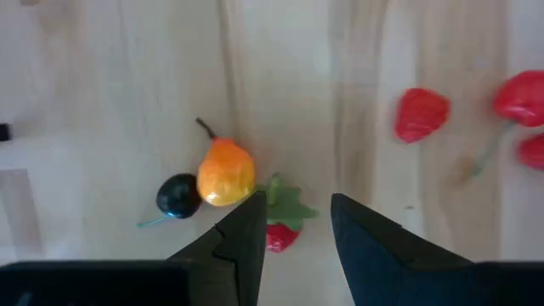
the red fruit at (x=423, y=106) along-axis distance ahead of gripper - 37 mm
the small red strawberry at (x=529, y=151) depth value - 133 mm
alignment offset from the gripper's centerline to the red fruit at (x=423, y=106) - 62 mm right and 32 mm up
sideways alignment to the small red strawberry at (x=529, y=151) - 115 mm right
